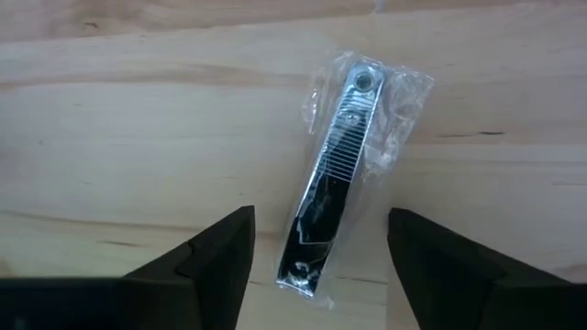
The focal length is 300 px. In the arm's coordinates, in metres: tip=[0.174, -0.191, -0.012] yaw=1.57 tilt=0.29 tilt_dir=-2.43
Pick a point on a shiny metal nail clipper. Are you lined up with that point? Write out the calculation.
Shiny metal nail clipper: at (332, 183)
Where the gripper would land: (322, 216)
Offset right in the image ~ 0.004 m
Offset up in the image ~ 0.014 m
Image right, in the arm's axes = (cos(yaw), sin(yaw)) = (cos(1.57), sin(1.57)) = (0.001, 1.000)
Image up, in the arm's axes = (-sin(yaw), cos(yaw)) = (-1.000, 0.001)
Move = offset right * image right + offset up * image up = 0.004 * (0.001, 1.000) + 0.014 * (-1.000, 0.001) = (-0.014, 0.004) m
New position = tip + move = (0.174, -0.191) + (-0.014, 0.004) = (0.160, -0.187) m
Distance to move = sqrt((-0.014)**2 + 0.004**2) = 0.015 m
Lined up (within 0.02 m)? 0.015 < 0.02, so yes
